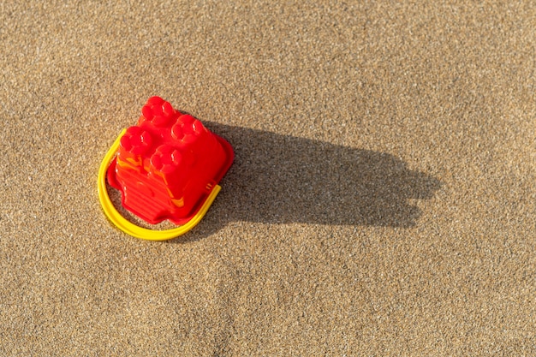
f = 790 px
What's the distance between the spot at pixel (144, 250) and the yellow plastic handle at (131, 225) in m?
0.040m.
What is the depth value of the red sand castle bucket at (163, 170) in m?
1.009m.
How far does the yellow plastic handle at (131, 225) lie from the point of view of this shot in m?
1.119m.
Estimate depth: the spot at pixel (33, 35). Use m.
1.195m.
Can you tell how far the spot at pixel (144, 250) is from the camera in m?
1.121m.
